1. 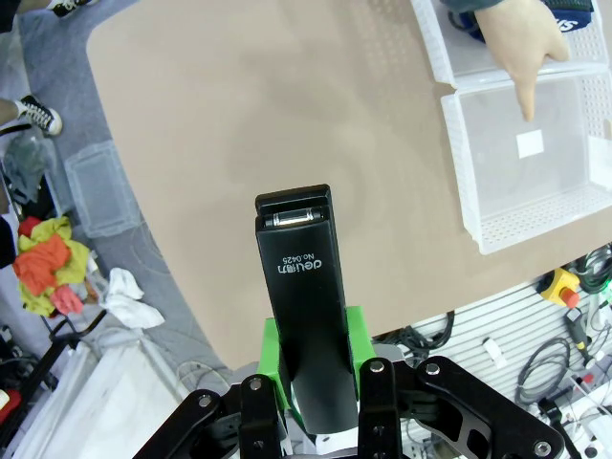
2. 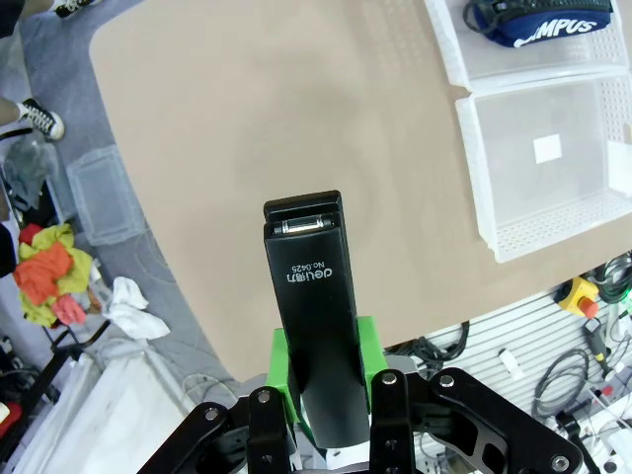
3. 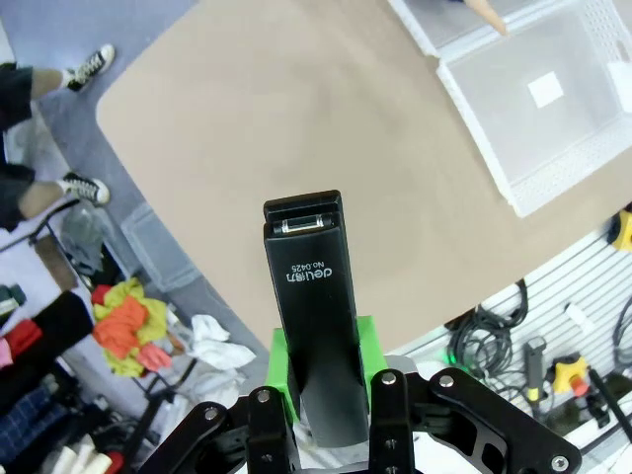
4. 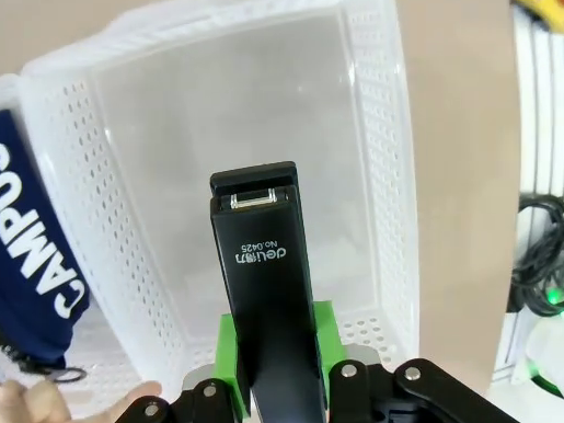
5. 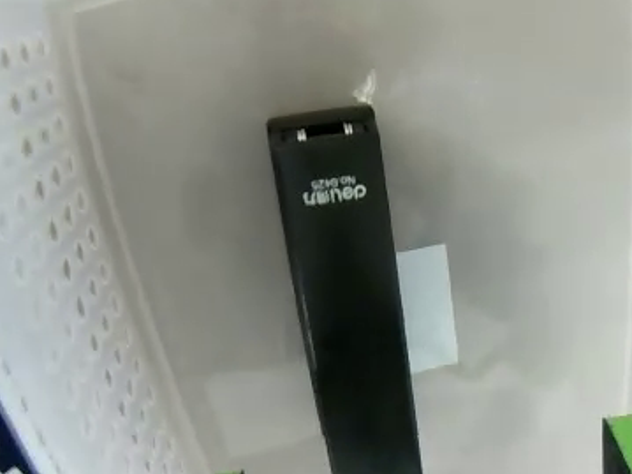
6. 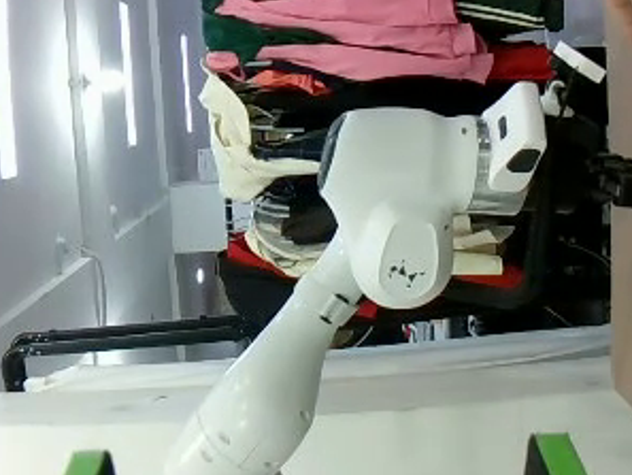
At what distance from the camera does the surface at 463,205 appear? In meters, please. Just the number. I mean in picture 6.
0.652
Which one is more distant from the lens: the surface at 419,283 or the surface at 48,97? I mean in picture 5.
surface at 419,283
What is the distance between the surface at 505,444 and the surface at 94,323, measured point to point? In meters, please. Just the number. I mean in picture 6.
2.943
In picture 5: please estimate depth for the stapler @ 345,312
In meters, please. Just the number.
0.190
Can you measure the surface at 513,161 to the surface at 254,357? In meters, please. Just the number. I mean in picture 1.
0.526
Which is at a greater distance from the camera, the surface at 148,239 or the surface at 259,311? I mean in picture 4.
surface at 148,239
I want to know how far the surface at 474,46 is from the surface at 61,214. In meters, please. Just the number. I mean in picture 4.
0.342
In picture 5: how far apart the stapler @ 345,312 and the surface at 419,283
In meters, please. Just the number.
0.048
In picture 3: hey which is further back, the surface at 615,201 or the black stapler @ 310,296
surface at 615,201
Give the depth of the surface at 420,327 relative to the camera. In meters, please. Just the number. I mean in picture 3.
0.537
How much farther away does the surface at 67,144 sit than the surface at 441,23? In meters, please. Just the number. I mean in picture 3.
0.835
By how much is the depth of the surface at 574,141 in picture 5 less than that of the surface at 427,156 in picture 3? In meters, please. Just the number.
0.236
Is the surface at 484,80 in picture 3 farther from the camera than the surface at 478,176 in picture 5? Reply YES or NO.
YES.
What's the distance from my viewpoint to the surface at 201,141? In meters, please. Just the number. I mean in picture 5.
0.199
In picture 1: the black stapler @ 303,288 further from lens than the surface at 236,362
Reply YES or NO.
NO.
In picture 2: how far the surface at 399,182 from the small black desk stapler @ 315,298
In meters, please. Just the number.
0.368
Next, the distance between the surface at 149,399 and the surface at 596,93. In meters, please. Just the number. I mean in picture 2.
2.011
